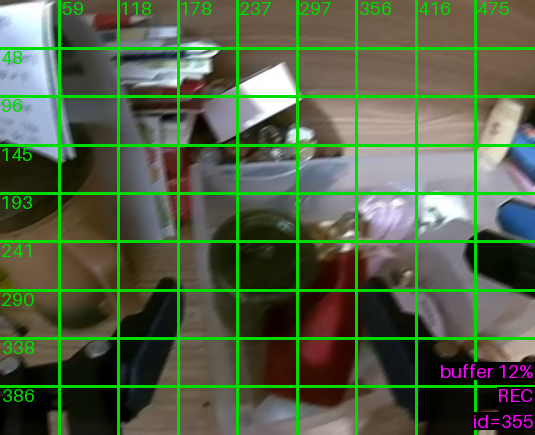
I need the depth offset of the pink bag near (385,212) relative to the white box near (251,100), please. -3.6 centimetres
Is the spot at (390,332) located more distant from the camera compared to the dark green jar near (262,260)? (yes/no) no
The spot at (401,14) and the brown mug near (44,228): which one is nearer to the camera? the brown mug near (44,228)
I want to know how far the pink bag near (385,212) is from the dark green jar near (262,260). 10.4 centimetres
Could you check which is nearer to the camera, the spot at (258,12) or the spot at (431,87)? the spot at (258,12)
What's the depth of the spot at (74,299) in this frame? 16.7 centimetres
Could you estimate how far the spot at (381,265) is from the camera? 15.2 centimetres
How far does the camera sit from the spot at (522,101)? 34.2 centimetres
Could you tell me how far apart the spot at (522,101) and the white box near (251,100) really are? 39.8 centimetres
